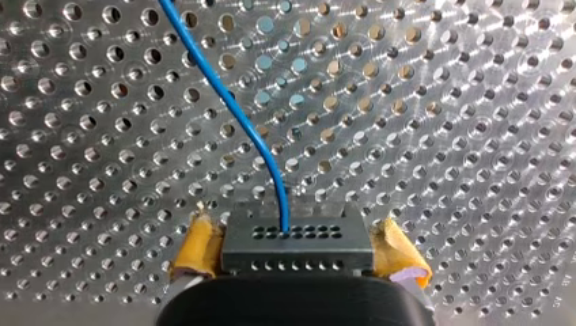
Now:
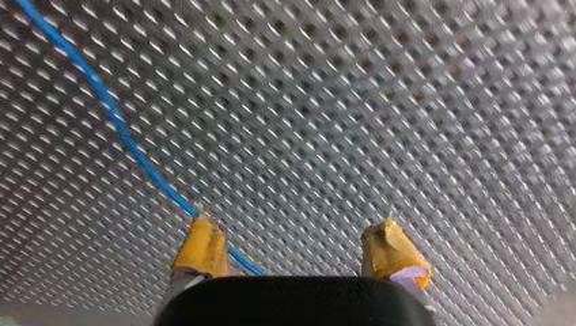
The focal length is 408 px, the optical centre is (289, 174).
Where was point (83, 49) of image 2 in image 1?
out of view
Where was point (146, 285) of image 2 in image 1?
out of view
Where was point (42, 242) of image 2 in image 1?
out of view
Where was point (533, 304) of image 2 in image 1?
out of view
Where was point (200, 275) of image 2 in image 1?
on the gripper
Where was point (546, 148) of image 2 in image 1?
out of view
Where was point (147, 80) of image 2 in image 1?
out of view
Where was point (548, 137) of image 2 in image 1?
out of view
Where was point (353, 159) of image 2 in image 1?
out of view
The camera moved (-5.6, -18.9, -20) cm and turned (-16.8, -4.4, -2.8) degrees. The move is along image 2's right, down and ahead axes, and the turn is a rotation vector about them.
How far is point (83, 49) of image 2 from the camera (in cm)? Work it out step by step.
Match in image 1: out of view, so can't triangulate
Estimated depth: about 28.7 cm
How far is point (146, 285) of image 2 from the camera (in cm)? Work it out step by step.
Match in image 1: out of view, so can't triangulate
Estimated depth: about 47.8 cm
